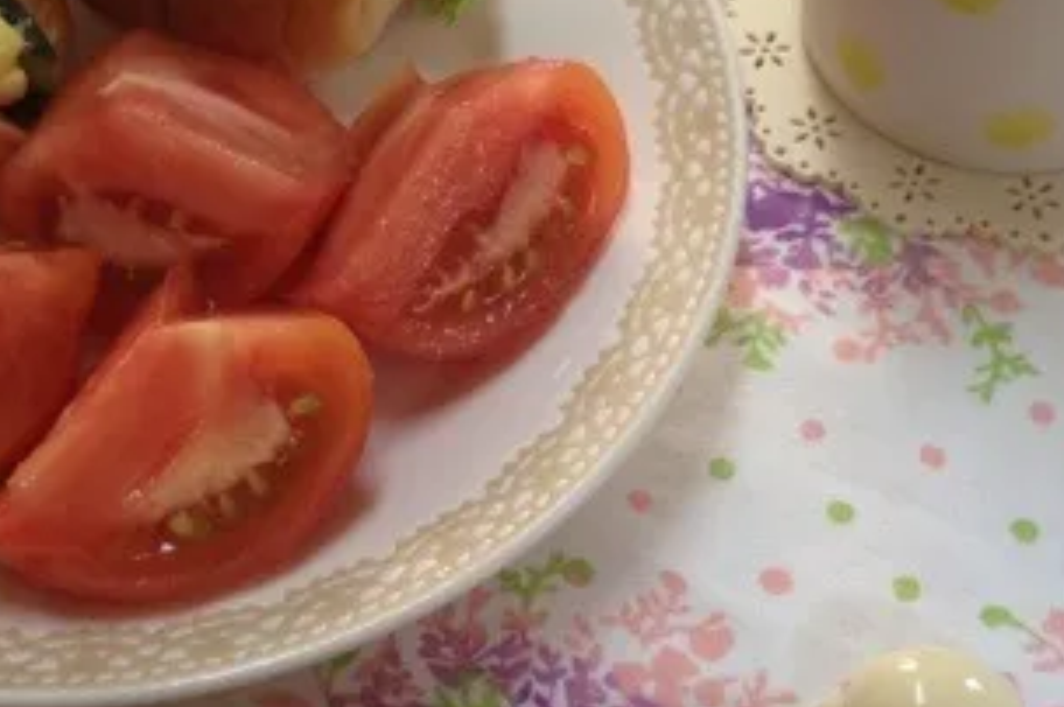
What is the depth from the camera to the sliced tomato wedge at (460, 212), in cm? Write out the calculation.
Edges: (554, 59), (407, 362)
Physical span across the line of sight ≈ 5.9 cm
Span in pixels = √((554 - 407)² + (362 - 59)²) = 337 px
Focal length ≈ 2040 px
Depth = focal length · physical span / span in pixels = 2040 · 5.9 / 337 = 35.7 cm
